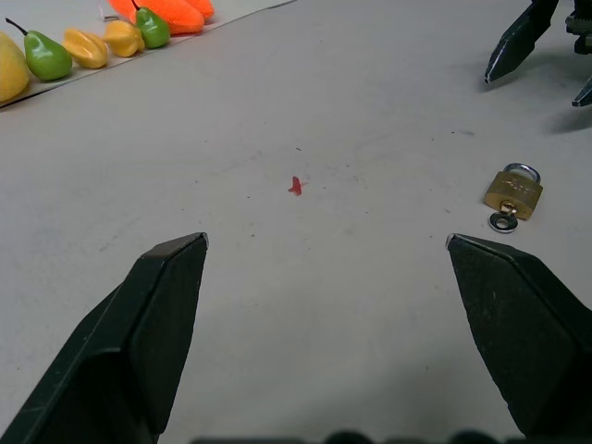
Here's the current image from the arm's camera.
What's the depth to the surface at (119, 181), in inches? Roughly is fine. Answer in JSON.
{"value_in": 8}
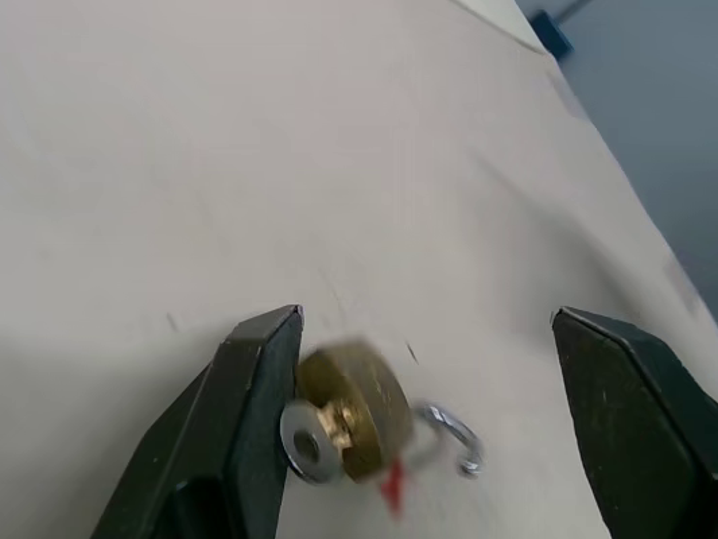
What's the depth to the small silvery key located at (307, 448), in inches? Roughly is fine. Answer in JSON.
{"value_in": 3}
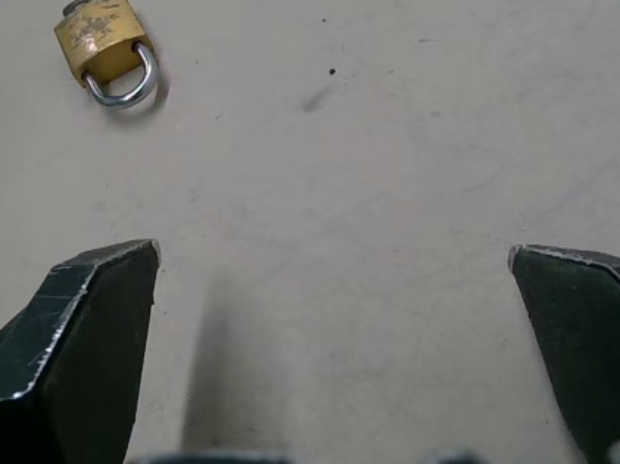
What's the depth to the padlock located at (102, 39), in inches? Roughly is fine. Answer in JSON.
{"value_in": 6}
